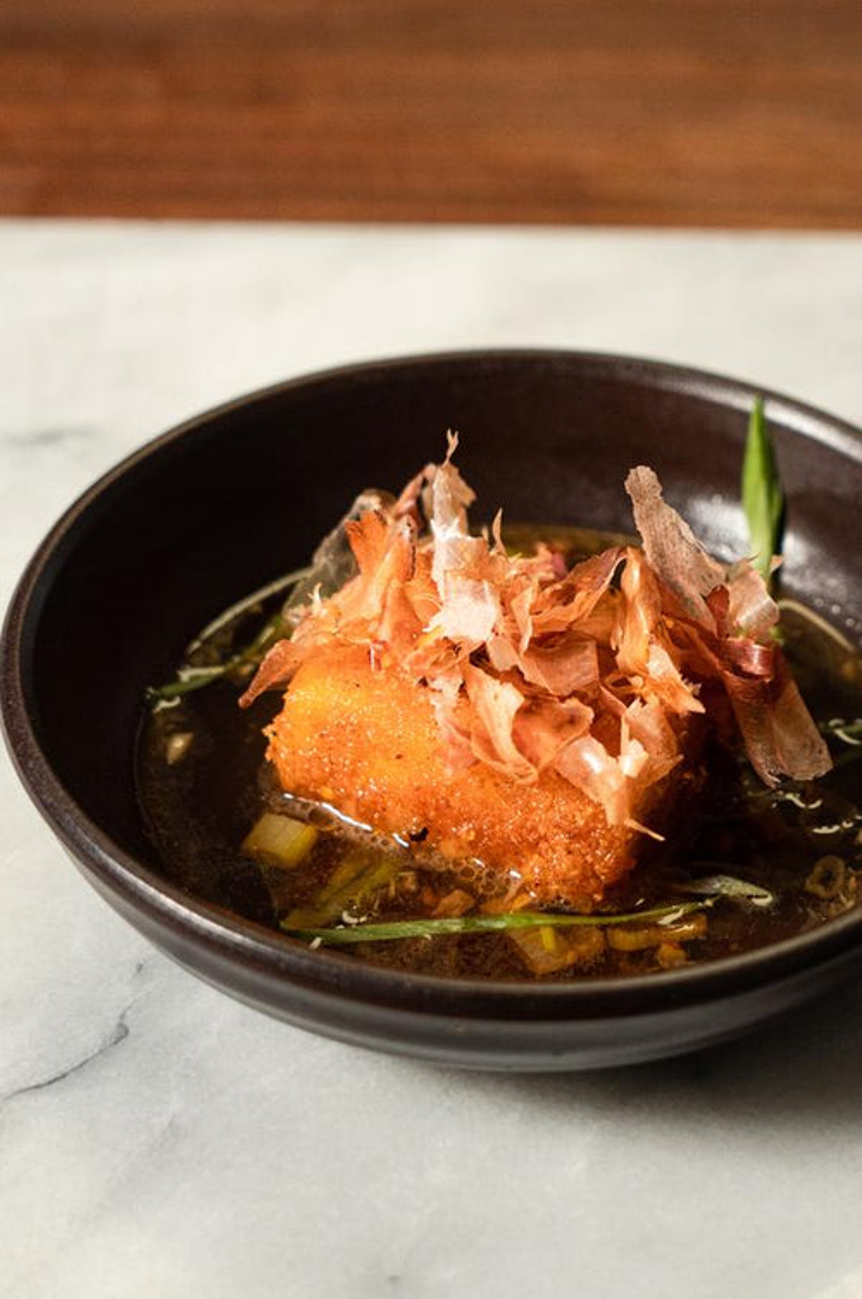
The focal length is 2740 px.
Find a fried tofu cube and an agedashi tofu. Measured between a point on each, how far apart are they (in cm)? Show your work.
Fried tofu cube: pixel (438, 801), depth: about 44.2 cm
Agedashi tofu: pixel (528, 689), depth: about 43.2 cm
Gap across the image: about 2.3 cm
Depth gap = 44.2 - 43.2 = 1.0 cm
Total distance = sqrt(gap across the image^2 + depth gap^2) = sqrt(2.3^2 + 1.0^2) = 2.5 cm
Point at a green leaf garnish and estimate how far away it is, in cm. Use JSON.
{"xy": [485, 925], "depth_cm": 42.8}
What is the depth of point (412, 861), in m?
0.44
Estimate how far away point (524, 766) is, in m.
0.43
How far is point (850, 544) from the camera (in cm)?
50.9
